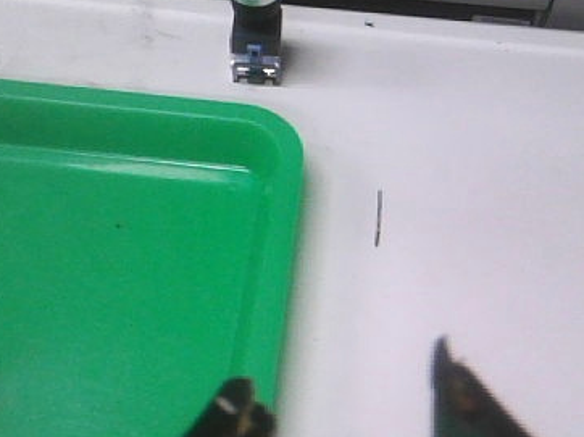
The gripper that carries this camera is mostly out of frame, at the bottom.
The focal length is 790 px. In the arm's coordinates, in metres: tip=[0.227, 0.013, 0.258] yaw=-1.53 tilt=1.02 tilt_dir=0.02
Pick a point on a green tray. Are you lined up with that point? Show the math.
Green tray: at (65, 266)
Spot straight below the gripper: below the image
Error right in the image ≈ -0.136 m
Error up in the image ≈ 0.180 m
Image right, in the arm's axes = (cos(yaw), sin(yaw)) = (cos(-1.53), sin(-1.53)) = (0.041, -0.999)
Image up, in the arm's axes = (-sin(yaw), cos(yaw)) = (0.999, 0.041)
Move = error right * image right + error up * image up = -0.136 * (0.041, -0.999) + 0.180 * (0.999, 0.041) = (0.174, 0.143) m
New position = tip + move = (0.227, 0.013) + (0.174, 0.143) = (0.401, 0.156) m
Length of the move = sqrt(0.174^2 + 0.143^2) = 0.225 m
Lined up (within 0.02 m)? 0.225 >= 0.02, so no
